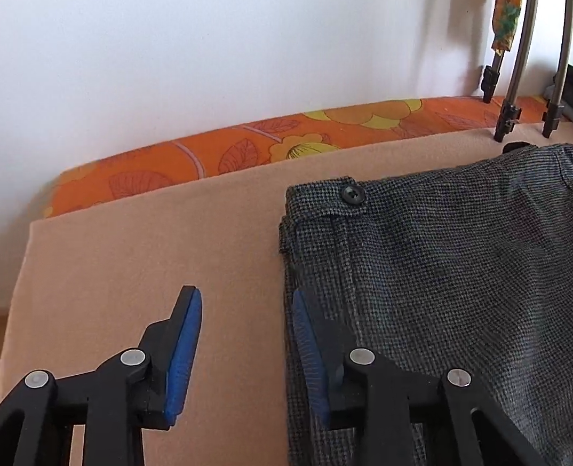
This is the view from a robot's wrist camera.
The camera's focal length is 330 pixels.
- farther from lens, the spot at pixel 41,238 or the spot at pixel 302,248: The spot at pixel 41,238
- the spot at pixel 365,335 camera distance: 181 millimetres
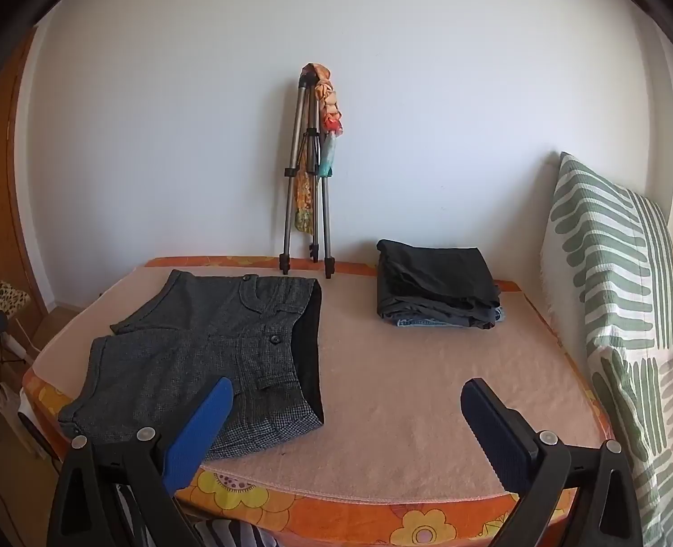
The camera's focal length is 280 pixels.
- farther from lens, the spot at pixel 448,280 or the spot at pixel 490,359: The spot at pixel 448,280
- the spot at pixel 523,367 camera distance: 386 millimetres
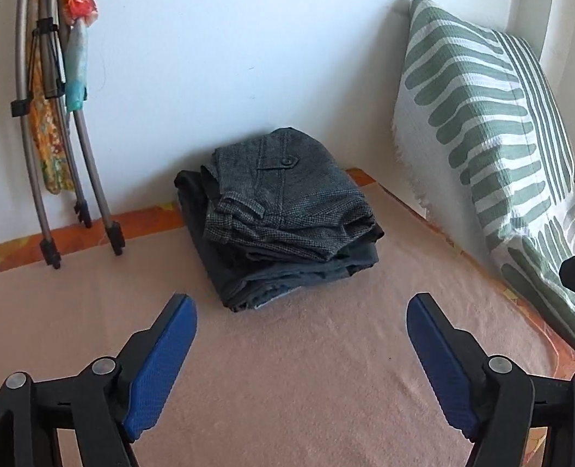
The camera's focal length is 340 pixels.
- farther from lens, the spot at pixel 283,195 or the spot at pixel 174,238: The spot at pixel 174,238
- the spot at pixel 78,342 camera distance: 334 millimetres
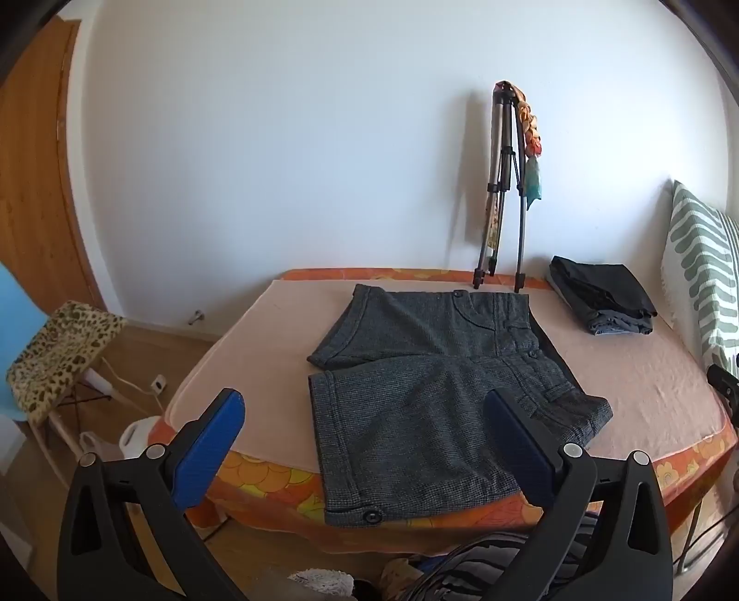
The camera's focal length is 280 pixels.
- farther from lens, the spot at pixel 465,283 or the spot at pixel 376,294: The spot at pixel 465,283
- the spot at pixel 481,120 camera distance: 522 millimetres
